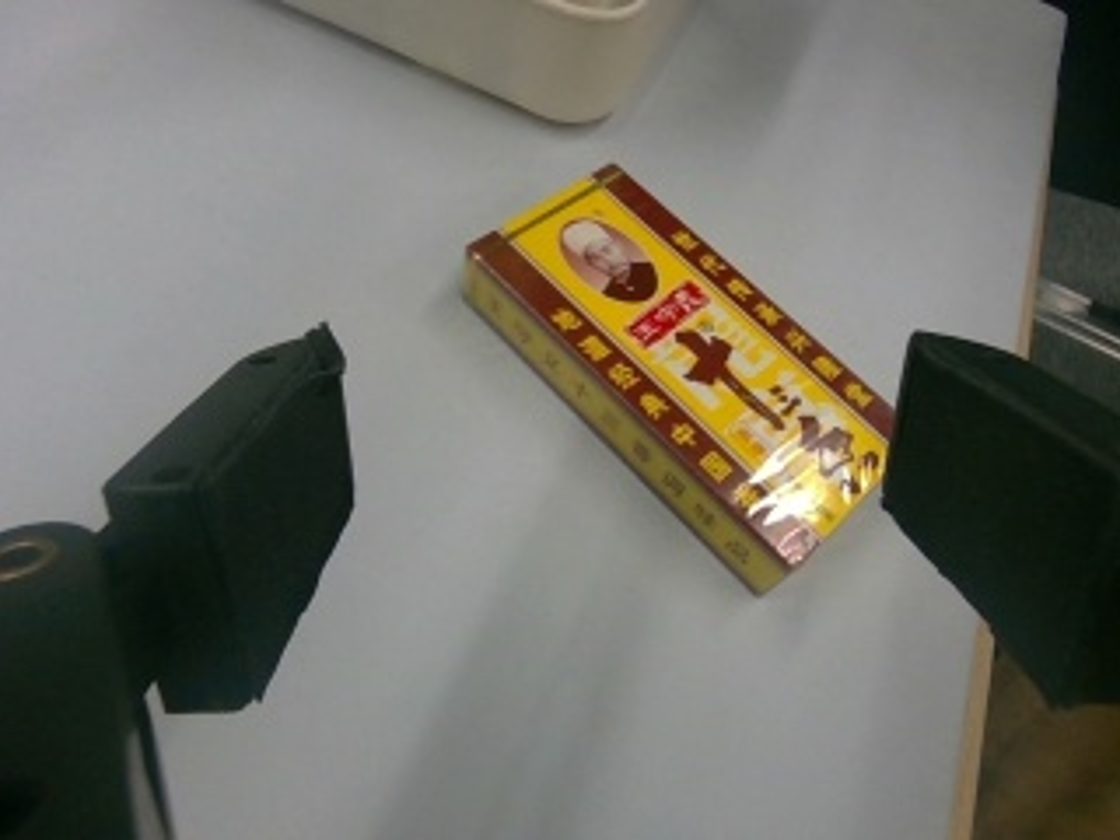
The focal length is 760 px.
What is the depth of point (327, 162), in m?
0.244
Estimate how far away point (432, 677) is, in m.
0.172
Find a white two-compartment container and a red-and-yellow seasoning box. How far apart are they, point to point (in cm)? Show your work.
White two-compartment container: at (558, 54), depth ≈ 23.9 cm
Red-and-yellow seasoning box: at (708, 386), depth ≈ 19.6 cm
Gap across the image ≈ 11.4 cm
Depth gap = 23.9 − 19.6 = 4.3 cm
Straight-line distance = √(gap across the image² + depth gap²) = √(11.4² + 4.3²) = 12.2 cm
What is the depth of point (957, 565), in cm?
8.2
